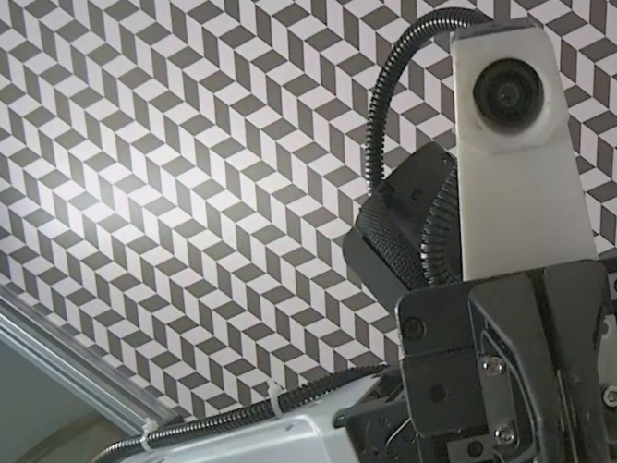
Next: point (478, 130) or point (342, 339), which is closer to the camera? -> Point (478, 130).
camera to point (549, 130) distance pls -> 7.5 inches.
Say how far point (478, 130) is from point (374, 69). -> 18.8 inches.
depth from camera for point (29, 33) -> 32.3 inches.
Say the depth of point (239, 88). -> 28.5 inches.
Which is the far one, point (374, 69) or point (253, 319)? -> Point (253, 319).
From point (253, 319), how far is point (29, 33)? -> 14.3 inches.
